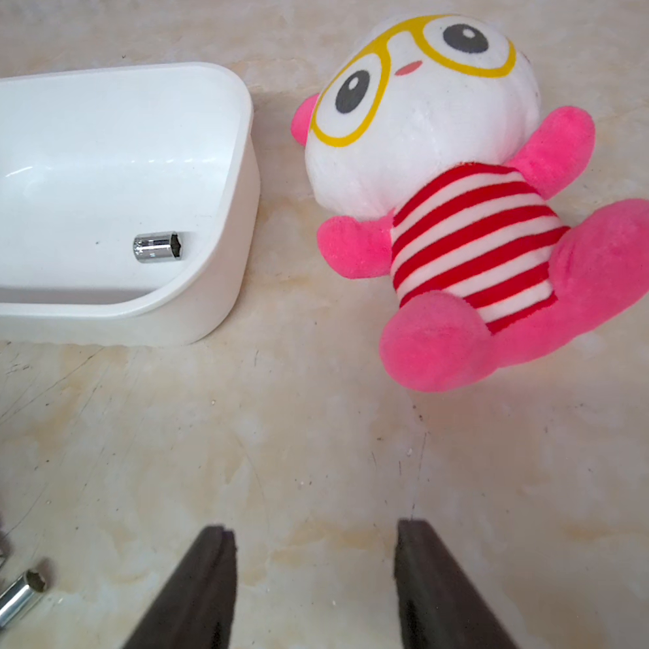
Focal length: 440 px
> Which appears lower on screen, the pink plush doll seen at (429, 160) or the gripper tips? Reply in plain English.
The gripper tips are lower in the 2D image.
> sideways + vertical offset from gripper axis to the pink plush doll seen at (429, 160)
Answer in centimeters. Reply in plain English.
In the gripper frame, pointing the fingers straight at the pink plush doll seen at (429, 160) calls for a shift of 5 centimeters right and 6 centimeters up.
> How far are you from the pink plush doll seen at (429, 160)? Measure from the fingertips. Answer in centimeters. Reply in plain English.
The distance from the fingertips to the pink plush doll seen at (429, 160) is 16 centimeters.
